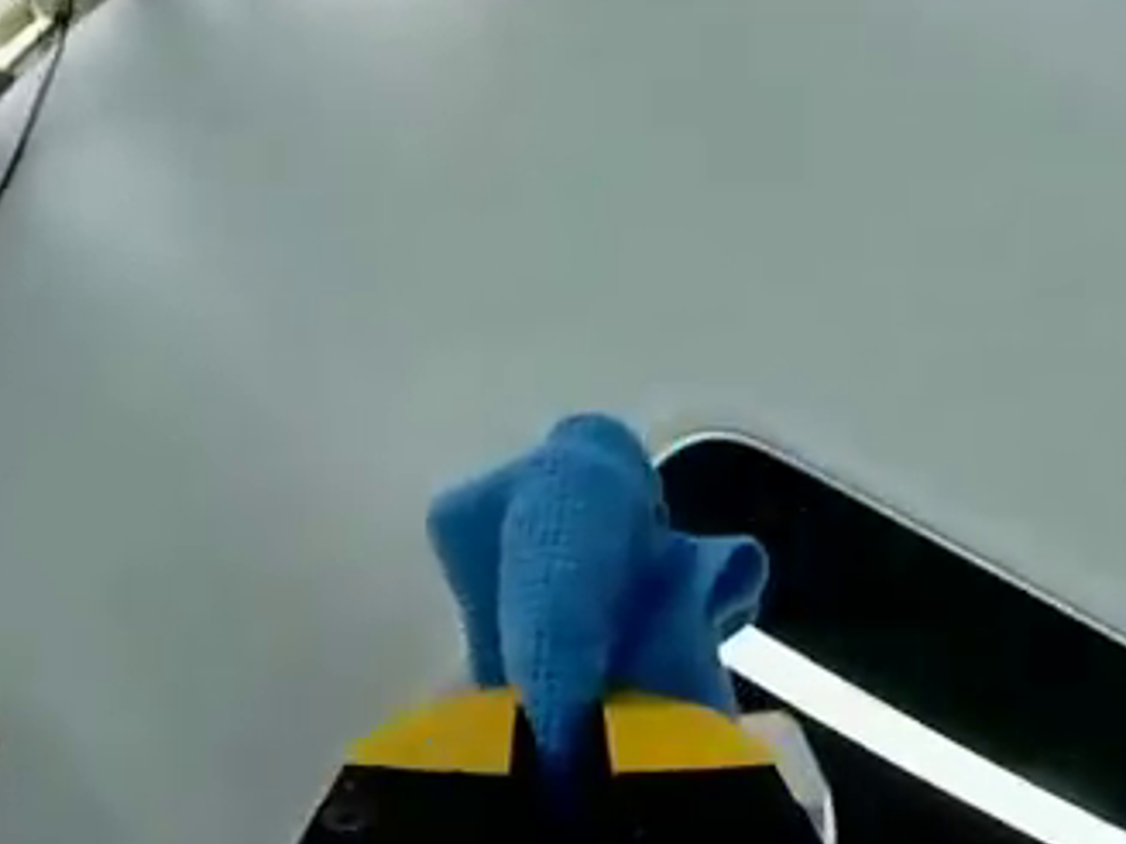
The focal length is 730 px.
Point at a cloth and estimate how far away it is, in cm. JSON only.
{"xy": [592, 602], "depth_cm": 10.5}
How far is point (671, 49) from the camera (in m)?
0.23
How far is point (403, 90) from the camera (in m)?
0.25
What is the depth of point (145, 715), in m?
0.15
